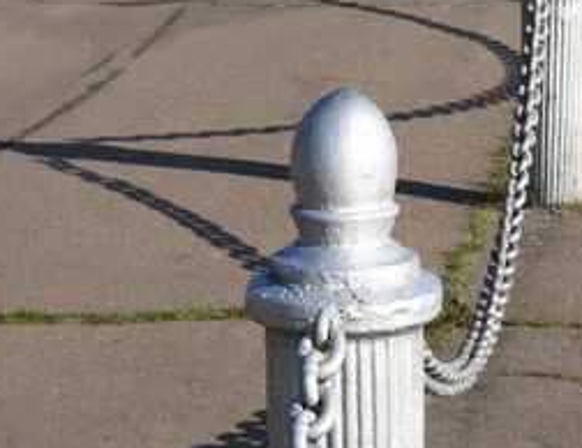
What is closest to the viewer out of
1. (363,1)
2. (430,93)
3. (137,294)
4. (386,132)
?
(386,132)

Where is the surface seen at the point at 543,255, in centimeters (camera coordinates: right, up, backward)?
(89, -11, -712)

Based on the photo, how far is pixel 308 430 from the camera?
9.57 feet

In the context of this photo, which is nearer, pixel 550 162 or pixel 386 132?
pixel 386 132

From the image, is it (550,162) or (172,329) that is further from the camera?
(550,162)

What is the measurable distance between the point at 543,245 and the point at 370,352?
4.03 metres

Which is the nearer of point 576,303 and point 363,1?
point 576,303

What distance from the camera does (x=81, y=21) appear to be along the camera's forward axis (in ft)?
36.9

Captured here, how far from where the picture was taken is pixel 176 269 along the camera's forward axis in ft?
22.7

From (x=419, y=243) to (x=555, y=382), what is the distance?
1.35 meters

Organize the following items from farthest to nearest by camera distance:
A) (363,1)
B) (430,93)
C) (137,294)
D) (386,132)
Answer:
(363,1) → (430,93) → (137,294) → (386,132)

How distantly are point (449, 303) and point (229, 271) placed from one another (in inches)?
34.4

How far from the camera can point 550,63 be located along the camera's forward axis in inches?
289

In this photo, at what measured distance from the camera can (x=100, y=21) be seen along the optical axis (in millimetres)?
11238

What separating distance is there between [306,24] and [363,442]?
7.91m

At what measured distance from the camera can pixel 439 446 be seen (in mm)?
5391

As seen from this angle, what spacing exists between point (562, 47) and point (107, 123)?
7.96 ft

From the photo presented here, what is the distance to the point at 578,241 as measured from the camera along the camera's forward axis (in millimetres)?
7276

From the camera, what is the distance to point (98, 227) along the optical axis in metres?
7.41

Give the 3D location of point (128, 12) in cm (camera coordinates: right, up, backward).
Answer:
(-93, 120, -1151)

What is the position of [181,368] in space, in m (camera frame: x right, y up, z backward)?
(-0.33, -0.43, -5.98)

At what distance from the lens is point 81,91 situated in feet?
31.5

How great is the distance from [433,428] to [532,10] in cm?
170
